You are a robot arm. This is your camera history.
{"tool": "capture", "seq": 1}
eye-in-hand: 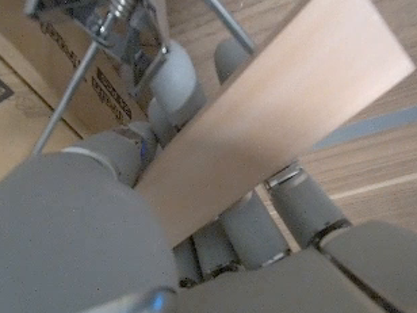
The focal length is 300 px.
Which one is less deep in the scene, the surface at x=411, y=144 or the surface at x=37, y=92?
The surface at x=37, y=92.

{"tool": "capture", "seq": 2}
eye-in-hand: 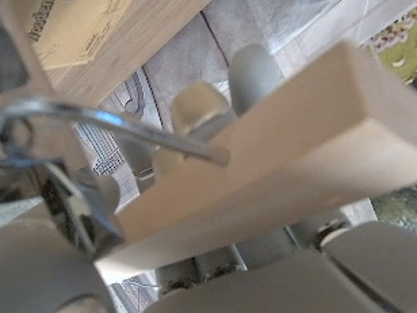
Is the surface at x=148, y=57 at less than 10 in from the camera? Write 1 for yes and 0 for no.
0

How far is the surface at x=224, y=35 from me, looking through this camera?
About 20.7 in.

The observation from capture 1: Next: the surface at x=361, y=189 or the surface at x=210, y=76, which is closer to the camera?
The surface at x=210, y=76.

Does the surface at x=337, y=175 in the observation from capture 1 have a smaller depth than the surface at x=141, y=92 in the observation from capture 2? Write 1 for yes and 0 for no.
1

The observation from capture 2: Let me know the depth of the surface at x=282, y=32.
About 18.8 in.

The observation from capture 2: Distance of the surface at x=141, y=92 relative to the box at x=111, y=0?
About 16.2 in.

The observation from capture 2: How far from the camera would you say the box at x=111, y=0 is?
About 9.2 in.

